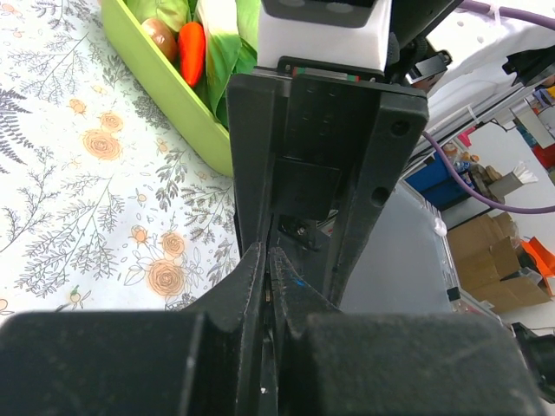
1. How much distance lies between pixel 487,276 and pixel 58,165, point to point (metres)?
Around 2.203 metres.
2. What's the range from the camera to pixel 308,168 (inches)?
Approximately 7.0 inches.
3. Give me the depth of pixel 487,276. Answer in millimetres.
Somewhere near 1934 millimetres.
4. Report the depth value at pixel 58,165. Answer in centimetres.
Somewhere near 34.4 centimetres.
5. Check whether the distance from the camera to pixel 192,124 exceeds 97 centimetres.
No
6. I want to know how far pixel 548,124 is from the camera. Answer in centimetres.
Pixel 548,124 sits about 215.7 centimetres away.
